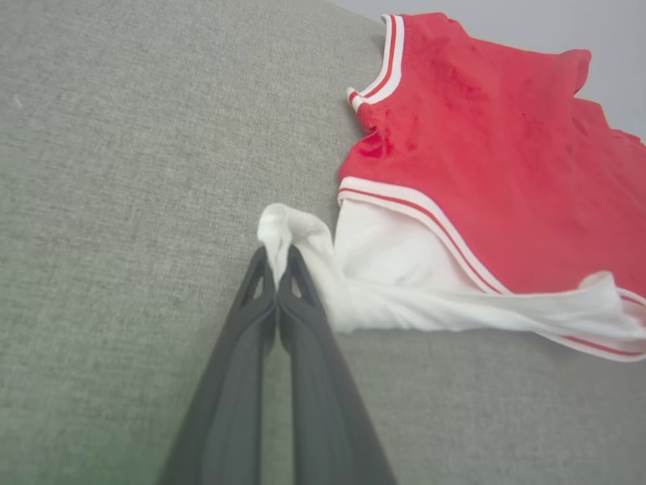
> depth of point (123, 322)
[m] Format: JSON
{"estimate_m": 0.103}
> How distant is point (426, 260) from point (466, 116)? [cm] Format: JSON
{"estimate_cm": 13.9}
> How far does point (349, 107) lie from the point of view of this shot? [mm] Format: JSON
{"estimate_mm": 208}
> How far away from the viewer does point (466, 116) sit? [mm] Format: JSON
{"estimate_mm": 246}
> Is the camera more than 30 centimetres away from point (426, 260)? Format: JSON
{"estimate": false}
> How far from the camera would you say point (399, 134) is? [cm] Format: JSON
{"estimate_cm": 20.5}
